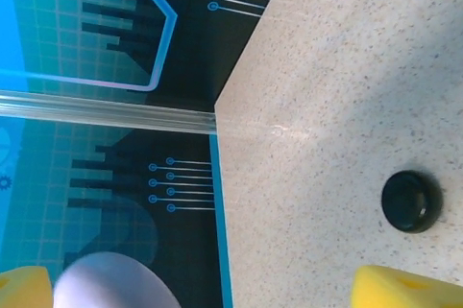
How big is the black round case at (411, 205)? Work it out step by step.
Real size ≈ 4.8 cm
Edges: (408, 233), (415, 170)
Apparent size = √((415 - 408)² + (233 - 170)²) = 63 px
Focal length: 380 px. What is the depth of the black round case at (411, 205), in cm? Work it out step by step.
Distance = focal length · real size / apparent size = 380 · 4.8 / 63 = 29.0 cm
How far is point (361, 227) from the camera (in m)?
0.357
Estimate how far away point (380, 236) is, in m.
0.333
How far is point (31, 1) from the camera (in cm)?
60.5
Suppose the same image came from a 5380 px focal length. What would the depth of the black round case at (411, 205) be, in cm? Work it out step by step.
Distance = focal length · real size / apparent size = 5380 · 4.8 / 63 = 409.9 cm
